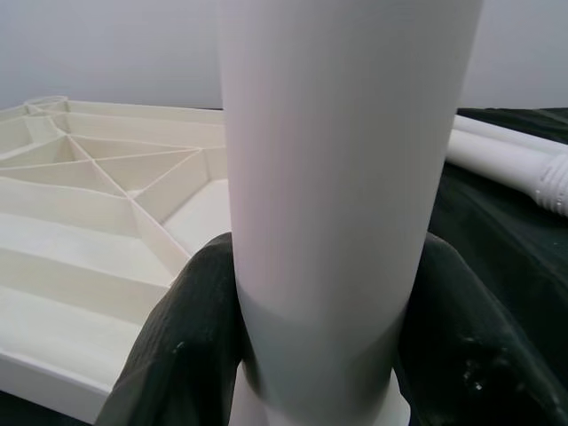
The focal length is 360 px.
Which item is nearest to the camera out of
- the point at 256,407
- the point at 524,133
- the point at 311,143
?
the point at 311,143

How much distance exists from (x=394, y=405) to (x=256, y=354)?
3.4 centimetres

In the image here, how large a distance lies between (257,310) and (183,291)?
0.013 meters

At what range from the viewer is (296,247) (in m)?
0.054

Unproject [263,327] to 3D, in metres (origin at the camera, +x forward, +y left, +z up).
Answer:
(0.063, 0.004, -0.021)

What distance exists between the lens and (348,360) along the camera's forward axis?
63 millimetres

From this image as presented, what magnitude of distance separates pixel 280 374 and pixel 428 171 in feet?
0.147

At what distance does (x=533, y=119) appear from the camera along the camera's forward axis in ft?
1.414

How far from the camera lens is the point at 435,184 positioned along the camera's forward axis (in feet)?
0.183

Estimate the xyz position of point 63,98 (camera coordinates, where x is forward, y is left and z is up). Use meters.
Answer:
(0.430, 0.267, 0.134)

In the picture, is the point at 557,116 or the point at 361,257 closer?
the point at 361,257

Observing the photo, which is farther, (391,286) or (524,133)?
(524,133)

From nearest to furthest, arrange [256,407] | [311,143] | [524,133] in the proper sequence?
[311,143], [256,407], [524,133]

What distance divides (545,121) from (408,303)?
1.585 feet

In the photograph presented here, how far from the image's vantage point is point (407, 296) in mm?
62

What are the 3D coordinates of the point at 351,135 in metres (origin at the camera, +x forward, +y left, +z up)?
(0.051, -0.009, 0.010)

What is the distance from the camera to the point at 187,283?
0.063 metres

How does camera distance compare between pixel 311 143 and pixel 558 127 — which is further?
pixel 558 127

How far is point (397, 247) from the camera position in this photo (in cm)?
5.5

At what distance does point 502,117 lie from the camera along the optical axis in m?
0.432

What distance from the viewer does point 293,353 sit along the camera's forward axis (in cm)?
6.3
